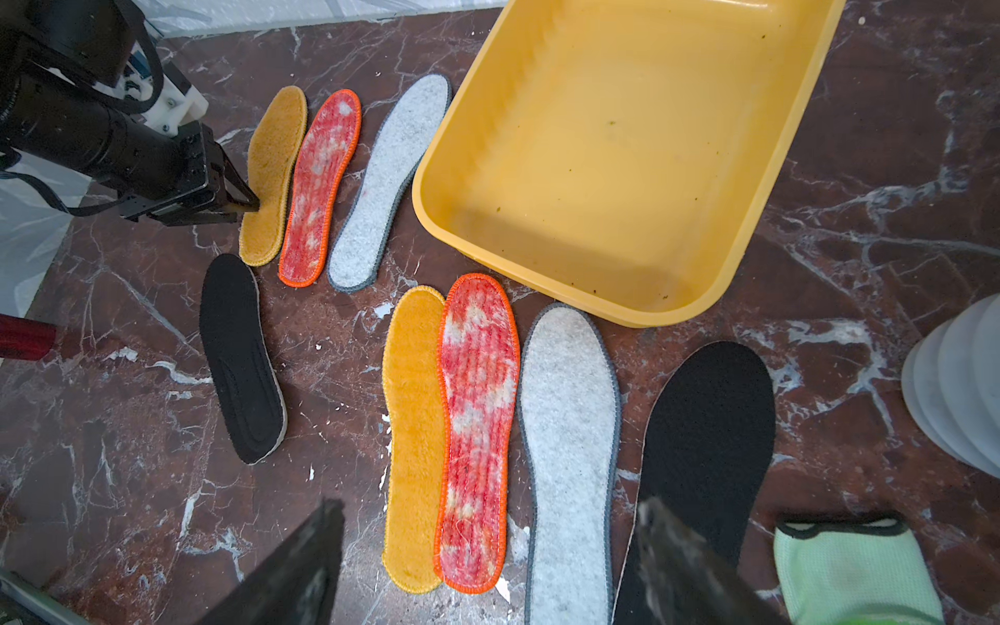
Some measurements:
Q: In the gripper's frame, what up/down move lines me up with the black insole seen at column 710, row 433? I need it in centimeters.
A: 10 centimeters down
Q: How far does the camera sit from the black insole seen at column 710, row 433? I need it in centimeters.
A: 26 centimeters
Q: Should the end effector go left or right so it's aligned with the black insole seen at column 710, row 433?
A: right
